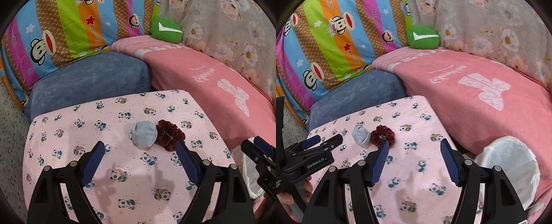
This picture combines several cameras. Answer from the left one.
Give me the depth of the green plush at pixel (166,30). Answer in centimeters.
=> 78.9
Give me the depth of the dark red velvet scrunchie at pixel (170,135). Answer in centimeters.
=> 24.7
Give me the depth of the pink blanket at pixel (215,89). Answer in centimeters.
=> 35.8
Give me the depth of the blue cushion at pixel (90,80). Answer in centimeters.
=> 43.7
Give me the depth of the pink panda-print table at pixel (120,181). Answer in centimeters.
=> 18.6
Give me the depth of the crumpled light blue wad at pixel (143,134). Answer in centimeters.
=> 20.4
